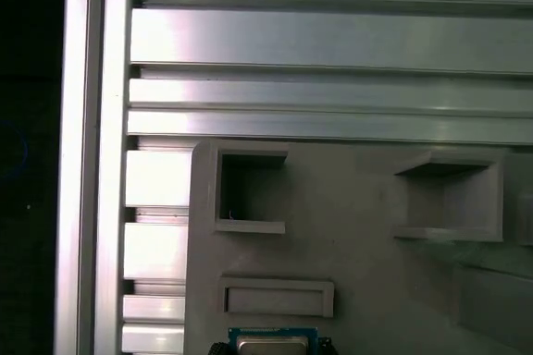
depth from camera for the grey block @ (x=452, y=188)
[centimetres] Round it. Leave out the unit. 18
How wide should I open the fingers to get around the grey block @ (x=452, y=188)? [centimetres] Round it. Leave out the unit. 5
